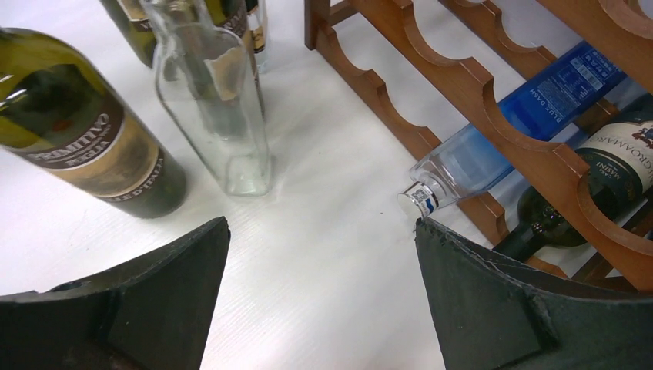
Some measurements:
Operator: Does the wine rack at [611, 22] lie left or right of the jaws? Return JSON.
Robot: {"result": "right"}
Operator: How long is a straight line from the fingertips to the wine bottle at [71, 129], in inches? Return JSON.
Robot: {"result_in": 6.7}
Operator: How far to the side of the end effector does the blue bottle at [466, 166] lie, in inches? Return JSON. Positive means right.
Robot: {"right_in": 5.1}
